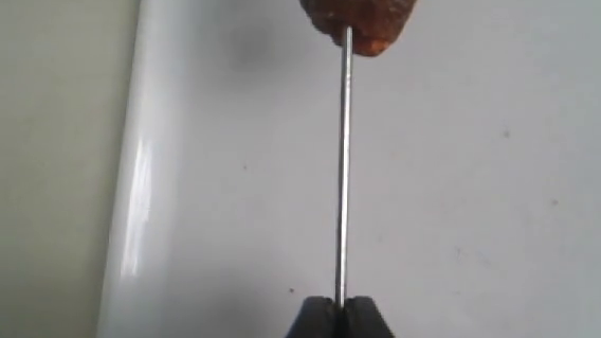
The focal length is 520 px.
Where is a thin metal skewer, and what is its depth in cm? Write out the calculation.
Location: (340, 296)
Edge pixels: (340, 306), (347, 28)
Apparent size = √((347 − 340)² + (306 − 28)²) = 278 px
Real size ≈ 5.7 cm
Distance = focal length × real size ÷ apparent size = 520 × 5.7 ÷ 278 = 10.7 cm
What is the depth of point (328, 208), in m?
0.157
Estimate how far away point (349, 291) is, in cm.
15.1
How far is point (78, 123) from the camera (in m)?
0.207
